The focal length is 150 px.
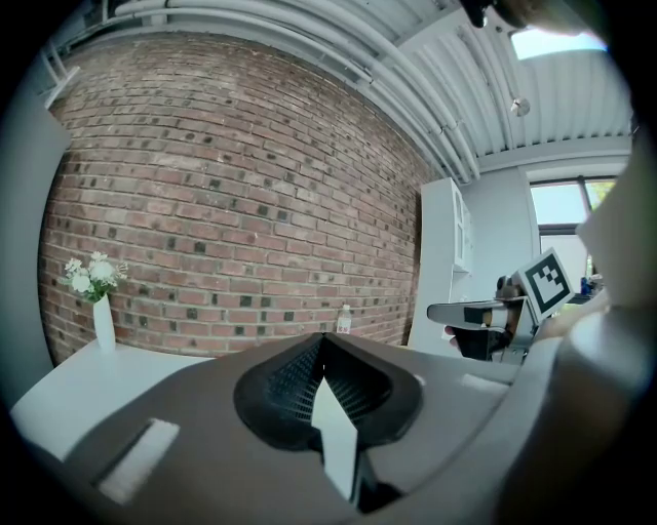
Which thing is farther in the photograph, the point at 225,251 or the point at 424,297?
the point at 424,297

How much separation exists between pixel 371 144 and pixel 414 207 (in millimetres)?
612

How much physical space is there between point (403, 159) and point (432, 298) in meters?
1.148

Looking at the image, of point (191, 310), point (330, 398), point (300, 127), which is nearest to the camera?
point (330, 398)

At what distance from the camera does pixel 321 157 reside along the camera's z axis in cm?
69.4

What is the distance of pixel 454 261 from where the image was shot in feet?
2.834

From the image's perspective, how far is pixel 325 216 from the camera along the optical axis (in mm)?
713

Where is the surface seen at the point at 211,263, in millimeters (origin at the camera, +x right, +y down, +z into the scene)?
(-400, 9, 475)

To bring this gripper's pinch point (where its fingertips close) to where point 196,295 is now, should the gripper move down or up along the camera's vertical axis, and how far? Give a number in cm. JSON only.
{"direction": "down", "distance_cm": 7.1}

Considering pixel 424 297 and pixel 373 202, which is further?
pixel 424 297

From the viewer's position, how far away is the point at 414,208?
3.770ft

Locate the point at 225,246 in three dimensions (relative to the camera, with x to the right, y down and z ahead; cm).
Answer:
(-35.9, -4.9, 49.8)

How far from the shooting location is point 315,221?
685 mm

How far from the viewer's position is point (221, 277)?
49.2 cm

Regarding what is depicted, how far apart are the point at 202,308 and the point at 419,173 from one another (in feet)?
6.054

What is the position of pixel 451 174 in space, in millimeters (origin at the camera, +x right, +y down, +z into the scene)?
(1647, -1128, 1554)

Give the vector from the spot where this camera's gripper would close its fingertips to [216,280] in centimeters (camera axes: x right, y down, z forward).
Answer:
(-39.7, 1.8, 37.3)

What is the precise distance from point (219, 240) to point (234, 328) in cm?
33.4

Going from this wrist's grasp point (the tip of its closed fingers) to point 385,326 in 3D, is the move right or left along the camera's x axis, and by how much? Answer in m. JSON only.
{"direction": "right", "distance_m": 0.399}

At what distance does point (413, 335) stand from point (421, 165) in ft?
5.237

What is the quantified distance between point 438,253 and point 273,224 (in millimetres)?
1081

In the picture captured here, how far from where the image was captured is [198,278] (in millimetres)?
451

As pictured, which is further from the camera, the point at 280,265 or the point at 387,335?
the point at 387,335

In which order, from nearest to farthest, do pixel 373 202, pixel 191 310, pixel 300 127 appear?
1. pixel 191 310
2. pixel 300 127
3. pixel 373 202

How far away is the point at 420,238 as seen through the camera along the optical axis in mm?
1202

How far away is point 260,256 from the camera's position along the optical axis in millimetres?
565

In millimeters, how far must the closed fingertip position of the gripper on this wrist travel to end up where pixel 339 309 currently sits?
684
